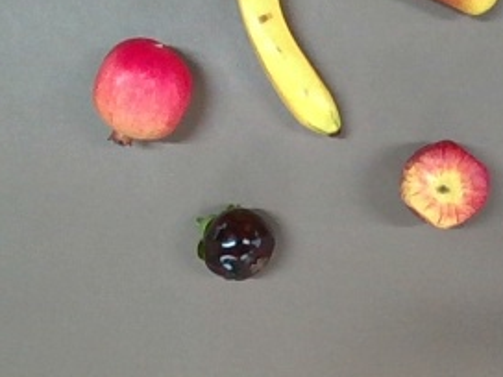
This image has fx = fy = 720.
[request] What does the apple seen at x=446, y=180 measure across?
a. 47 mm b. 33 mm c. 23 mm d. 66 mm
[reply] d
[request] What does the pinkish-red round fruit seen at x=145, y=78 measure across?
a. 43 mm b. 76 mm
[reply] b
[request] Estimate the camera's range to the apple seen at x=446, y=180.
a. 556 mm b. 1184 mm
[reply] a
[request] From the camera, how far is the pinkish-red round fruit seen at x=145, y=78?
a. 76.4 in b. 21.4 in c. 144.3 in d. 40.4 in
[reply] b
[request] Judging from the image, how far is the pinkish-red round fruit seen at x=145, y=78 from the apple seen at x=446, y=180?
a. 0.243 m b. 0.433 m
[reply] a
